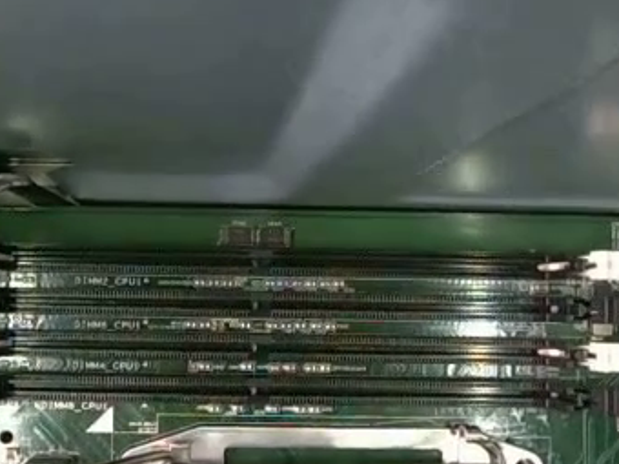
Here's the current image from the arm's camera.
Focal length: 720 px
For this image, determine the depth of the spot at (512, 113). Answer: Roughly 3.9 inches
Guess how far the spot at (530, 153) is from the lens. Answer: Roughly 4.8 inches
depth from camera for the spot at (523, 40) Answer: Roughly 2.9 inches
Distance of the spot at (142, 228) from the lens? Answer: Roughly 6.8 inches
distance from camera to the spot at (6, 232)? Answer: Roughly 6.6 inches
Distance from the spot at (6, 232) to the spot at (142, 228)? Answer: Roughly 1.3 inches
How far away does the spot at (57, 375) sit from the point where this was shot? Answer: Roughly 6.5 inches
